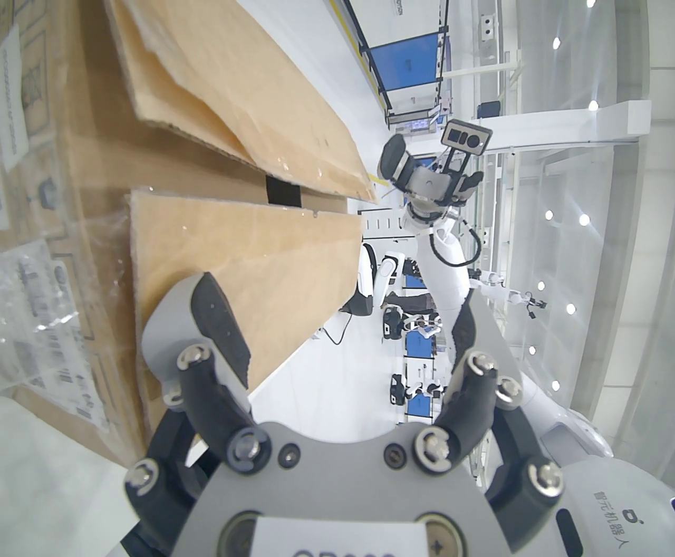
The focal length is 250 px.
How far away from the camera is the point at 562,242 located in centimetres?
535.7

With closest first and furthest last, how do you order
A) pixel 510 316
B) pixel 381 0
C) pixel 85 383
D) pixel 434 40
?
pixel 85 383 → pixel 381 0 → pixel 434 40 → pixel 510 316

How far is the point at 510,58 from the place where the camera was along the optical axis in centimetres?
457.7

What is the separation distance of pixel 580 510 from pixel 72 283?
1.886ft

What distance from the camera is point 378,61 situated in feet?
10.85

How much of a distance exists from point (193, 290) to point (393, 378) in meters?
5.58

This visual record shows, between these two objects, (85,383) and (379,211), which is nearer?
(85,383)

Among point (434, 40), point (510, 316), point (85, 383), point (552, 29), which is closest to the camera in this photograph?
point (85, 383)

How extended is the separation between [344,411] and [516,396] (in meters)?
3.08

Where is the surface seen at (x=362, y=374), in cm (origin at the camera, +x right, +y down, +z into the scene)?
(24.5, 130.5, 341.1)

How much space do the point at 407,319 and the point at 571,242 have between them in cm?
392.0

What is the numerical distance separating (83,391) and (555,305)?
754.9cm

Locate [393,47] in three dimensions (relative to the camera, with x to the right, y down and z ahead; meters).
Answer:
(0.601, -2.908, 3.036)

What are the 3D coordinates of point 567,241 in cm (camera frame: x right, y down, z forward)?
(478.3, -79.0, 520.2)

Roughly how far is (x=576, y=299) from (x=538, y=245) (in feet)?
4.99

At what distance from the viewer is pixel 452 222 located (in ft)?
1.50

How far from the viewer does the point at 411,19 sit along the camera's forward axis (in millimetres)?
2553

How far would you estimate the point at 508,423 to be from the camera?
0.07 m

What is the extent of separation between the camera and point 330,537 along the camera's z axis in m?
0.04

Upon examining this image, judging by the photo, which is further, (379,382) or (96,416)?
(379,382)

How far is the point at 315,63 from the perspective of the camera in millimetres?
2005

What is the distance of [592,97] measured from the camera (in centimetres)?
375.5

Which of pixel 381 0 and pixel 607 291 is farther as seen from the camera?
pixel 607 291
